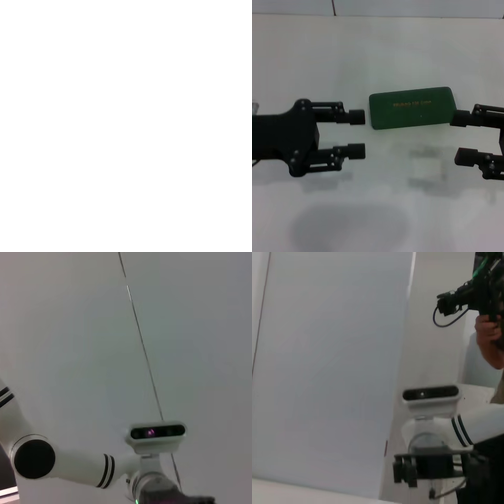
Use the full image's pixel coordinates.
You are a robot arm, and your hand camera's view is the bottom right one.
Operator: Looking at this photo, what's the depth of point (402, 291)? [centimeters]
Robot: 86.9
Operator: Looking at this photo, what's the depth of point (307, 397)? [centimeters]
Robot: 88.9
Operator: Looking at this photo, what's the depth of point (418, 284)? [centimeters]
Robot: 177.1
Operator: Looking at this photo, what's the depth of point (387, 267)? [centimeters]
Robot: 86.6
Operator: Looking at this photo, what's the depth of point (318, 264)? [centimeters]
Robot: 88.4
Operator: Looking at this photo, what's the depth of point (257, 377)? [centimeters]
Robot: 89.9
